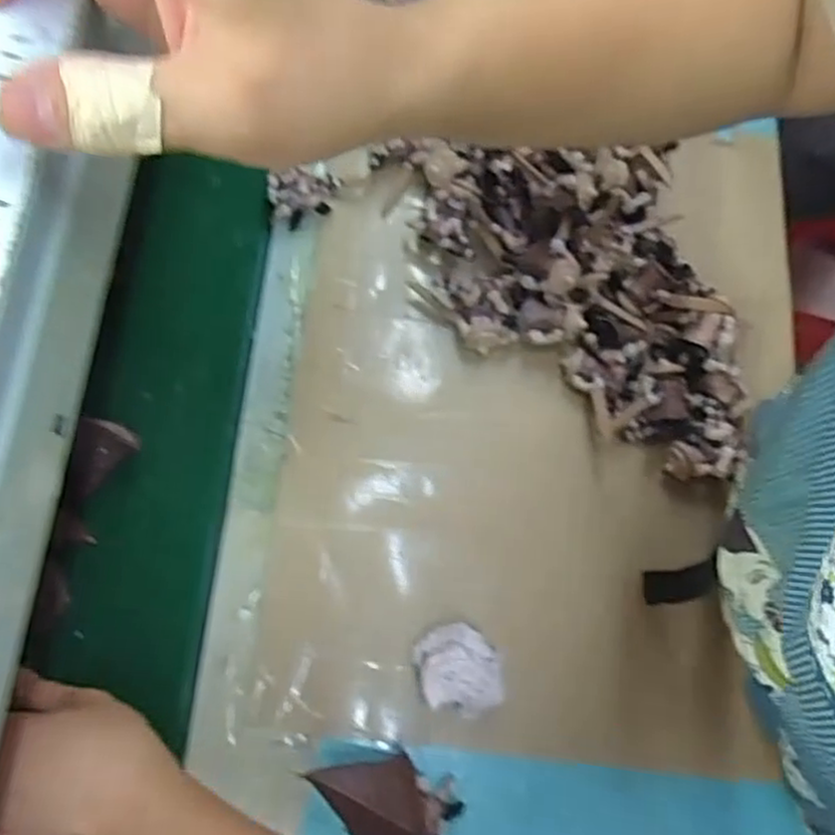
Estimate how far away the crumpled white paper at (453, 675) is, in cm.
49.4
